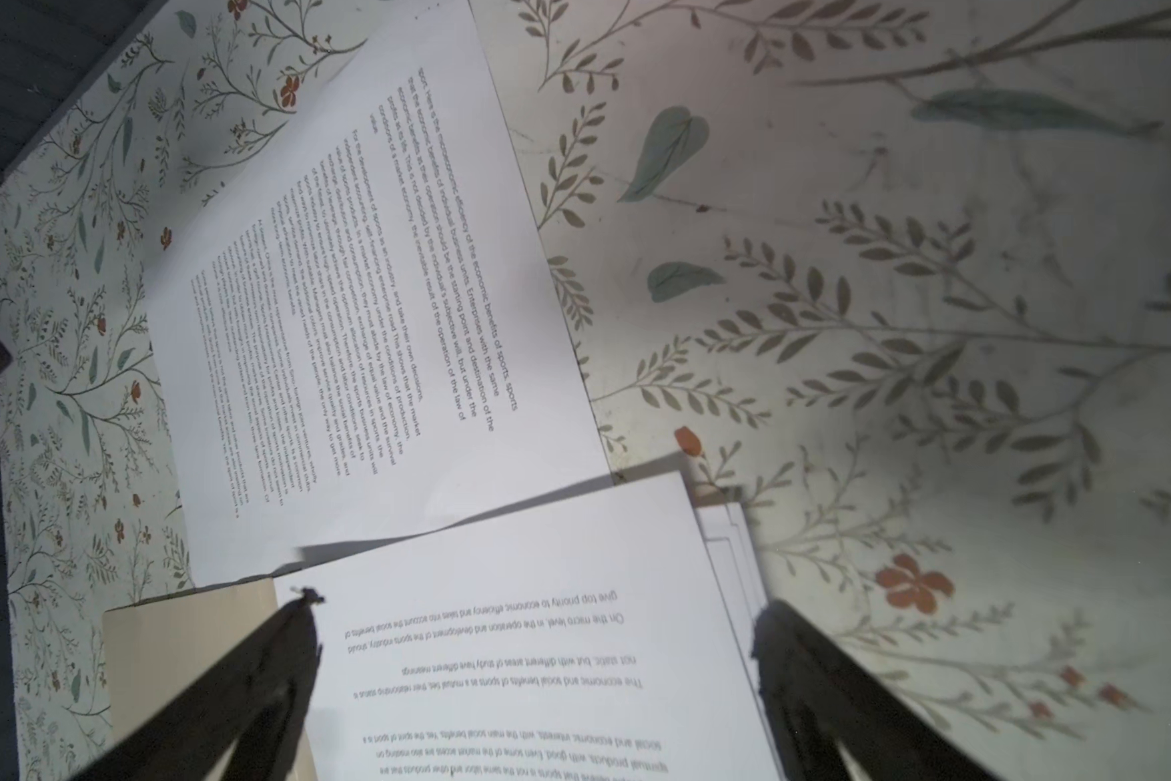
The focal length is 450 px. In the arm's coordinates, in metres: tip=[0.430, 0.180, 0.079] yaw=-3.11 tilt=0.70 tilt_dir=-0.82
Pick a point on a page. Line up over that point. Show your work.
Page: pixel (371, 382)
Where the gripper would land: (622, 542)
Error right in the image ≈ -0.122 m
Error up in the image ≈ 0.051 m
Image right, in the arm's axes = (cos(yaw), sin(yaw)) = (cos(-3.11), sin(-3.11)) = (-1.000, -0.032)
Image up, in the arm's axes = (-sin(yaw), cos(yaw)) = (0.032, -1.000)
Move = error right × image right + error up × image up = -0.122 × (-1.000, -0.032) + 0.051 × (0.032, -1.000) = (0.124, -0.047) m
New position = tip + move = (0.430, 0.180) + (0.124, -0.047) = (0.554, 0.133) m
Length of the move = √(0.124² + (-0.047)²) = 0.133 m
Lined up before the move (within 0.02 m)? 0.133 ≥ 0.02, so no
